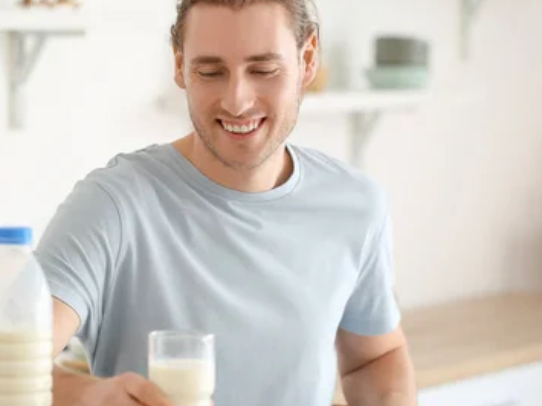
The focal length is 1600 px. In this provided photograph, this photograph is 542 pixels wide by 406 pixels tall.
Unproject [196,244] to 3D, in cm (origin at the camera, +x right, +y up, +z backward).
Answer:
(-11, -6, -232)

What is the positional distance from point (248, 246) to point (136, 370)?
24cm

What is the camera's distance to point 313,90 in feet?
13.3

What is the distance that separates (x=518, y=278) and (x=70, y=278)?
318cm

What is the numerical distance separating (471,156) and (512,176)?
247 millimetres

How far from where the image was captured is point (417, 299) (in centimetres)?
464

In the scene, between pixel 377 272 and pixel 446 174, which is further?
pixel 446 174

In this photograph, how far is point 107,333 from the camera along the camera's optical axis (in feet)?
7.60

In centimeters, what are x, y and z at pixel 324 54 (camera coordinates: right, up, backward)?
(14, 40, -428)

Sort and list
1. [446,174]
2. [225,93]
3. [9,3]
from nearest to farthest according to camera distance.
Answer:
[225,93]
[9,3]
[446,174]

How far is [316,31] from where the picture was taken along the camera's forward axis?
2.38 metres

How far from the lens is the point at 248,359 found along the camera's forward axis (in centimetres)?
231

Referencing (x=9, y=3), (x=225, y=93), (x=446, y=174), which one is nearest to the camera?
(x=225, y=93)

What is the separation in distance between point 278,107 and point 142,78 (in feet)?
5.08

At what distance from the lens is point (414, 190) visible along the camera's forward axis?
4651mm

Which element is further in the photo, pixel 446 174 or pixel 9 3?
pixel 446 174

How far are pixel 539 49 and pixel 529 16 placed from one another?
0.13m

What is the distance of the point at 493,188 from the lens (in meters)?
5.00

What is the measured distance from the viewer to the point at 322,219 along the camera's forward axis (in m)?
2.44

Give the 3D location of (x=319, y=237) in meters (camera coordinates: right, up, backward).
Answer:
(0.07, -0.05, -2.42)

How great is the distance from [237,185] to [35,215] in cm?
120

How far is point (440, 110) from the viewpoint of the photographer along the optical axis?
4765mm

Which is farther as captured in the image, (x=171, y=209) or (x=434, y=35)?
(x=434, y=35)
